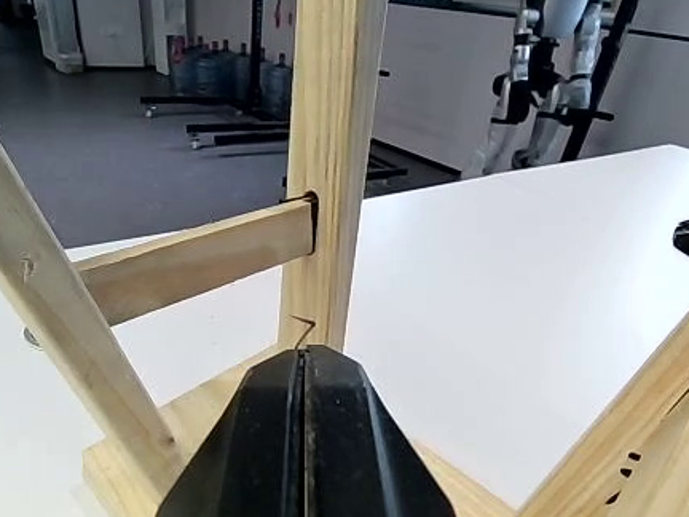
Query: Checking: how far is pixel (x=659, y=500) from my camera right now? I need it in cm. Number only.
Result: 10.6
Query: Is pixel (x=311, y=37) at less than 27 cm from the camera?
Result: yes
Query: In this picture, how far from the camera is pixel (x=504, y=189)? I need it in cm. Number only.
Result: 77.0
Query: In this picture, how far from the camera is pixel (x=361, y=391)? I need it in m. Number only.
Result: 0.076
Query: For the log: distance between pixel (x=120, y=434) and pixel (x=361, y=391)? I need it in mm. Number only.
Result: 94
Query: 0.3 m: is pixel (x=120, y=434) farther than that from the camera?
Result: no
